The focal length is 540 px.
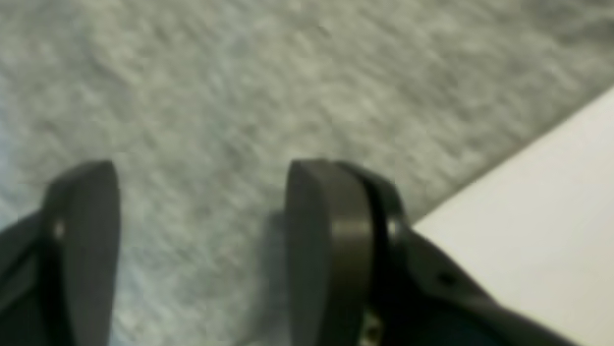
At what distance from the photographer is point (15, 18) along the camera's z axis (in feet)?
0.461

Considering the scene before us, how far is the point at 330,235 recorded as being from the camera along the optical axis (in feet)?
0.266

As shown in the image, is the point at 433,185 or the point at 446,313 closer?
the point at 446,313

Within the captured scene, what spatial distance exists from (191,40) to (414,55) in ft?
0.168

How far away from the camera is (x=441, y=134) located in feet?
0.375

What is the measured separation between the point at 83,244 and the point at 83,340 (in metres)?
0.017

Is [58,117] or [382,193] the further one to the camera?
[58,117]

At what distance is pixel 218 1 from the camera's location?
0.129m

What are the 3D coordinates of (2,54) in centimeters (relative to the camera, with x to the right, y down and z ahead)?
(-8.4, -3.3, 14.0)

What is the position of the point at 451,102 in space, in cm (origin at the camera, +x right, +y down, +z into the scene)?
(2.8, -1.3, 11.5)

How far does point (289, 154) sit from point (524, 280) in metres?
0.053

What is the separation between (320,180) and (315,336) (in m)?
0.025

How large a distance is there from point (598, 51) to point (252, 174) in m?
0.069

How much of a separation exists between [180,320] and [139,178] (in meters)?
0.036

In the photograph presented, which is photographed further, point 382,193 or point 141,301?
point 141,301

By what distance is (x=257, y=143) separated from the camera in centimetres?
12.2

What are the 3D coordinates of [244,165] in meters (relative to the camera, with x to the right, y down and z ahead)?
(-0.015, -0.002, 0.121)

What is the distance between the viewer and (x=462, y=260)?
0.111 m

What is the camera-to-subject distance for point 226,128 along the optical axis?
124mm

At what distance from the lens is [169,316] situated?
119 mm

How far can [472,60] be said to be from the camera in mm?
115
